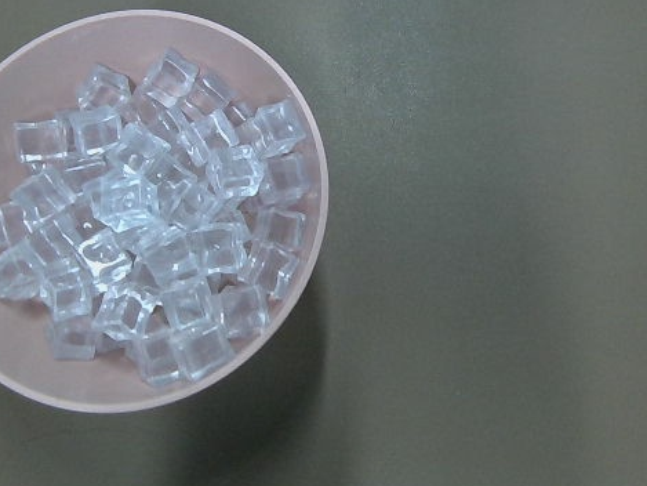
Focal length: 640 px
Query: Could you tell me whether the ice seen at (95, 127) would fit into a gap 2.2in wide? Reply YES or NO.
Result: YES
